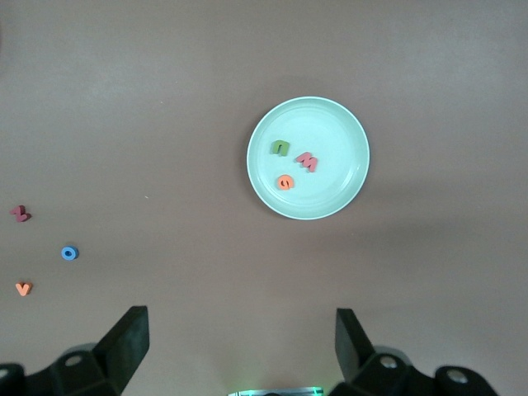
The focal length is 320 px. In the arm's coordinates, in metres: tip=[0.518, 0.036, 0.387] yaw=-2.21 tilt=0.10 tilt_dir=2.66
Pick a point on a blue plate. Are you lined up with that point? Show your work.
Blue plate: at (310, 140)
Spot straight below the gripper: (253, 188)
Offset right in the image ≈ 0.095 m
Offset up in the image ≈ 0.075 m
Image right, in the arm's axes = (cos(yaw), sin(yaw)) = (cos(-2.21), sin(-2.21)) = (-0.597, -0.803)
Image up, in the arm's axes = (-sin(yaw), cos(yaw)) = (0.803, -0.597)
Move = offset right · image right + offset up · image up = 0.095 · (-0.597, -0.803) + 0.075 · (0.803, -0.597) = (0.004, -0.121) m
Goal = tip + move = (0.518, 0.036) + (0.004, -0.121) = (0.522, -0.085) m
Length of the move = √(0.004² + (-0.121)²) = 0.121 m
Lined up (within 0.02 m)? 0.121 ≥ 0.02, so no
